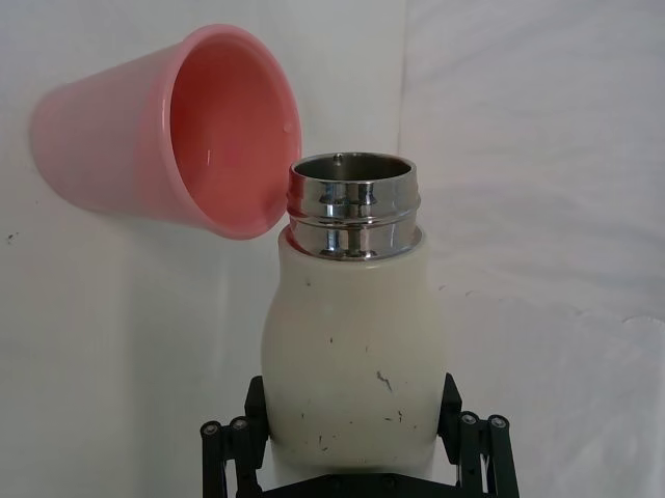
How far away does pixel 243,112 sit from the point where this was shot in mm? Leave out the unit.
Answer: 163
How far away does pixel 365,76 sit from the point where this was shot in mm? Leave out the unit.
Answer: 412
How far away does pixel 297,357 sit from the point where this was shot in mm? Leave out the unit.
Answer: 141
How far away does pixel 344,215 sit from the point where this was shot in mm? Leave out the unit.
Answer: 128
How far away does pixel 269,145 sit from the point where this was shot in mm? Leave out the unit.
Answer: 165
